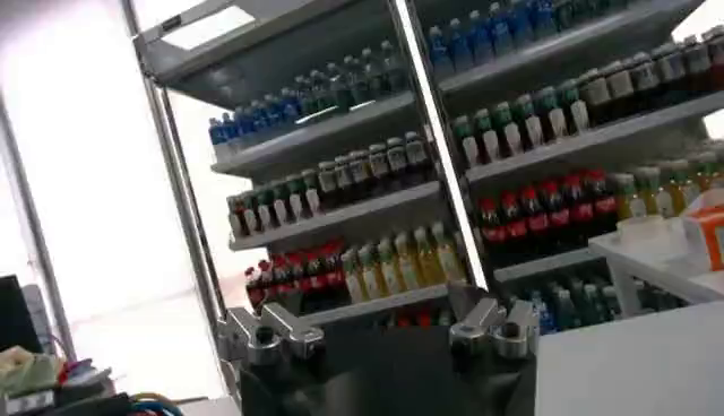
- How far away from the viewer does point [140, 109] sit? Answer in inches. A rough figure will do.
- 96 in
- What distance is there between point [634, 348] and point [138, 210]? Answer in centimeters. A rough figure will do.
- 274 cm
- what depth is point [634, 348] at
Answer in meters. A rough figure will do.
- 0.47 m
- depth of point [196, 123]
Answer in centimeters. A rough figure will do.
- 231 cm
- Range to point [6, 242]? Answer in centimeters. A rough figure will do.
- 274 cm
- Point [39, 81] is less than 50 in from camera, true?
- nope
